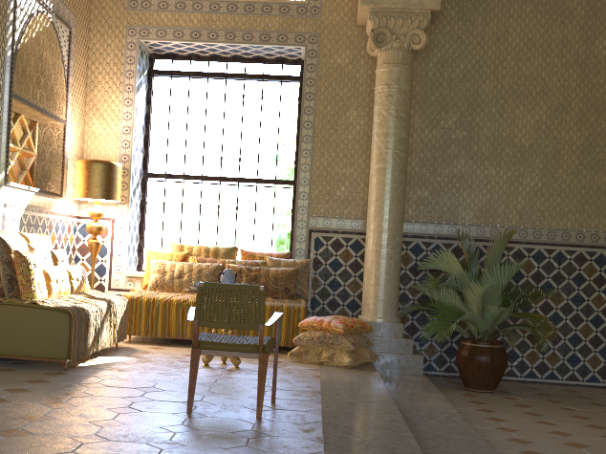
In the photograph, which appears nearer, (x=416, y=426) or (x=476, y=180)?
(x=416, y=426)

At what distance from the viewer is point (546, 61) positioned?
46.6 feet

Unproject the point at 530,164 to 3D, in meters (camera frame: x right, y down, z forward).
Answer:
(3.69, -1.00, 14.15)

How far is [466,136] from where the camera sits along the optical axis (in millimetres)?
14174

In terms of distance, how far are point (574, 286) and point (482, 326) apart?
2576 mm

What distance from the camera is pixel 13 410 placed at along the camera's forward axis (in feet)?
23.5

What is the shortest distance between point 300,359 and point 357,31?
18.8 feet

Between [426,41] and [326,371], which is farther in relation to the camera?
[426,41]

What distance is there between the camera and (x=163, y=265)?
13.5 meters

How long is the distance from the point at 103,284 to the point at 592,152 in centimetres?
835

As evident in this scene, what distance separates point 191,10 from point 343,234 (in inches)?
179

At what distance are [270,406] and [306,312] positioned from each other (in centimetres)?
475

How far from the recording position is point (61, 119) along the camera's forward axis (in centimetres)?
1293

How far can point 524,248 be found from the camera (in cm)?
1411

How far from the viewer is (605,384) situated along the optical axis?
14013 millimetres

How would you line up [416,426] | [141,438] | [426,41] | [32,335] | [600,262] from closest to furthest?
[141,438], [416,426], [32,335], [426,41], [600,262]

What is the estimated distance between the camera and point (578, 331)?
46.1 ft

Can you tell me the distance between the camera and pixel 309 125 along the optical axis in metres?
14.2

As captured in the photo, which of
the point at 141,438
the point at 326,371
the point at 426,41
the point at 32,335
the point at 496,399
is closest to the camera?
the point at 141,438

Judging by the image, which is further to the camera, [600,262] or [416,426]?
[600,262]

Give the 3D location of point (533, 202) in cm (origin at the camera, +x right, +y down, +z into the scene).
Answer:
(375, -40, 1412)

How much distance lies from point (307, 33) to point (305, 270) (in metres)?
3.94

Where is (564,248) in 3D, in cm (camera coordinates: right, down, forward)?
(425, 35, 1410)
